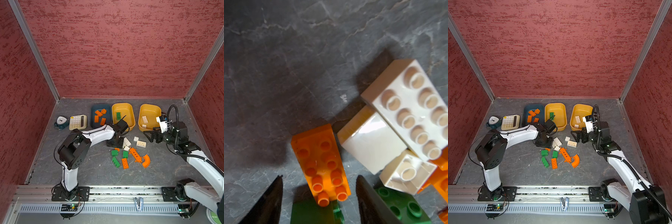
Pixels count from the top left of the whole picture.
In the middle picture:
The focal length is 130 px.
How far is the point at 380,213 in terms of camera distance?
6.6 cm

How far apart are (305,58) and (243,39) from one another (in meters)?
0.039

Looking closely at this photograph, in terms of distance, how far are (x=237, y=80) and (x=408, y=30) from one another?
11.6 cm

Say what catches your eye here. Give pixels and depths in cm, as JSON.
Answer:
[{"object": "green brick", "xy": [312, 212], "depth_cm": 10.8}, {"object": "small orange brick", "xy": [321, 164], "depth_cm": 9.7}]

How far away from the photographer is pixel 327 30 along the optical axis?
7.8 cm

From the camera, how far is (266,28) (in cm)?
7.0

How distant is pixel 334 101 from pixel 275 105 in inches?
1.68

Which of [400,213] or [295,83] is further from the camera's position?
[400,213]

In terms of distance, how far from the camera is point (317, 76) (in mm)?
85

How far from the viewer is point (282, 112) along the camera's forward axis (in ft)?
0.289

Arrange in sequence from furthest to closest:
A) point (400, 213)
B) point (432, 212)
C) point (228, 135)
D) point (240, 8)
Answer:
point (432, 212) > point (400, 213) > point (228, 135) > point (240, 8)

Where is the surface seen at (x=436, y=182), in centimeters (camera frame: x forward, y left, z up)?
(11.3, -7.9, -5.3)

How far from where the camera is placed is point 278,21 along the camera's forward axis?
7.0 cm

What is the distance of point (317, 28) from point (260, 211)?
0.331 ft

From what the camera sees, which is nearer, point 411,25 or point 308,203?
point 411,25

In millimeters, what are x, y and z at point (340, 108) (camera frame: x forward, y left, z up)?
(96, -3, 3)

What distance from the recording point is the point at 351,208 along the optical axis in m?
0.134

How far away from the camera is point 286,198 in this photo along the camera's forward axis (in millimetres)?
115
